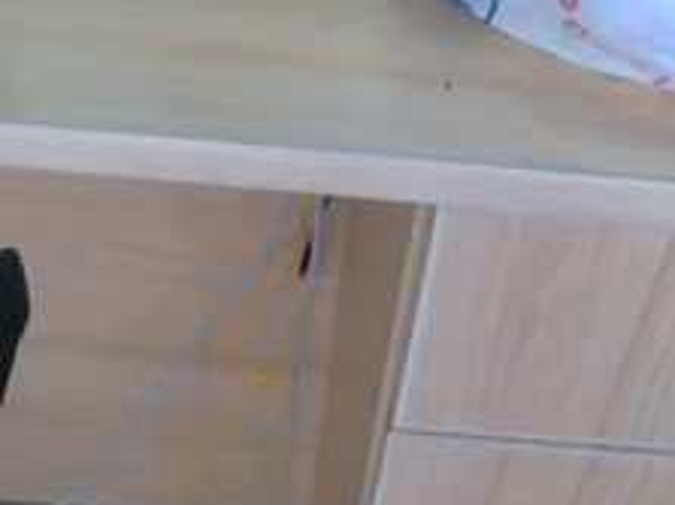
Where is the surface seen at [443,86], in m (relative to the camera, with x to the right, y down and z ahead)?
(0.041, -0.064, 0.389)

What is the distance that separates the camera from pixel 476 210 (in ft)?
1.18

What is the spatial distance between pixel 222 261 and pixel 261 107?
2.016 ft

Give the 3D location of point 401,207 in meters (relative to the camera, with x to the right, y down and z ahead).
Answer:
(0.026, -0.018, 0.398)

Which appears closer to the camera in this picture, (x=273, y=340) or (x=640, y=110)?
(x=640, y=110)

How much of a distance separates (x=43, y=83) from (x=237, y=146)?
3.17 inches

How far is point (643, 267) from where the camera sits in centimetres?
37.3

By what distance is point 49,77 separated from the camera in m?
0.37

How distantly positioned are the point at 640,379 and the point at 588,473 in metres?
0.07

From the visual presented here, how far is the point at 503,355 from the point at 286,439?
2.528 feet

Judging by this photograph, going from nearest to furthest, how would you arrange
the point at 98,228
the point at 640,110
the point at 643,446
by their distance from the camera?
the point at 640,110, the point at 643,446, the point at 98,228

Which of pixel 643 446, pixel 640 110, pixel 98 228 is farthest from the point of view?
pixel 98 228

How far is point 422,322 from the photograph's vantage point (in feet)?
1.29

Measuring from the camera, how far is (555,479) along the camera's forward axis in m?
0.46

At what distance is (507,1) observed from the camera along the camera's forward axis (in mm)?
394

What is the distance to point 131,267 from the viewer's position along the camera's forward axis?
98.2 centimetres

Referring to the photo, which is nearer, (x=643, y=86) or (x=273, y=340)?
(x=643, y=86)

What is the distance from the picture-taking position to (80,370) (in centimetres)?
108.4

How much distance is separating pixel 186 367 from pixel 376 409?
65.8 centimetres

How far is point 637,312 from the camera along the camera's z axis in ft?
1.27

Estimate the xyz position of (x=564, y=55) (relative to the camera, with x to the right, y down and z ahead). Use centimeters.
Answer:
(9.0, -7.7, 39.7)

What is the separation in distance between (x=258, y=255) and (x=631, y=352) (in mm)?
594
